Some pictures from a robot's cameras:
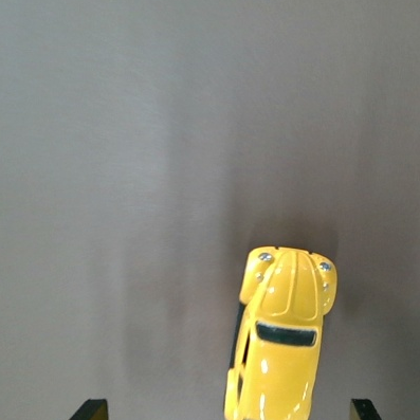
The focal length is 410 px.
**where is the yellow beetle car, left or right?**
right

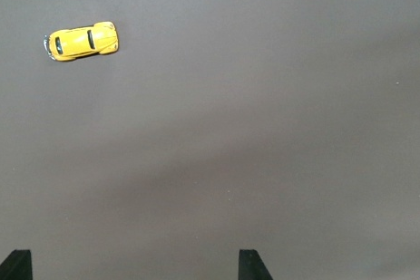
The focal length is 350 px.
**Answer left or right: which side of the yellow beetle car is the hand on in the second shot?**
right

